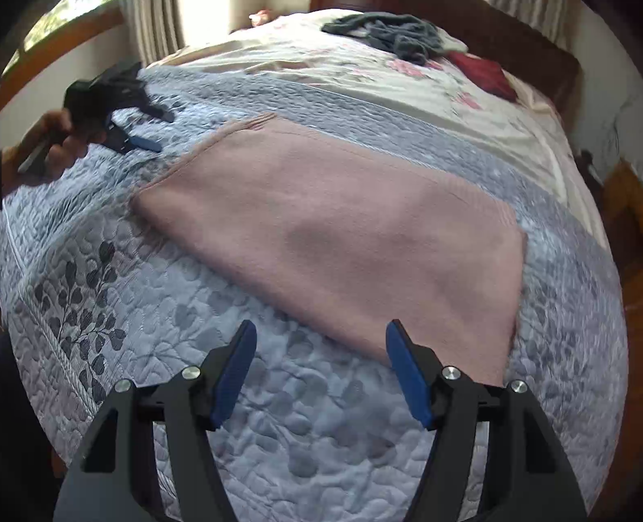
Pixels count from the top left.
Compute the depth of the spot at pixel (290,185) in camera coordinates.
=> 0.252 meters
Is the spot at pixel (453,128) nearer the camera than the spot at pixel (509,322), or is it the reverse?
=> The spot at pixel (509,322)
Which is more close to camera, the spot at pixel (253,367) or the spot at pixel (280,121)?
=> The spot at pixel (253,367)
how far is the spot at pixel (280,121) from the spot at pixel (290,185) in real life
=> 0.182 meters
Give me the depth of the spot at pixel (138,231).
=> 0.215 meters
What's the depth to the spot at pixel (179,242)?
=> 0.211 meters
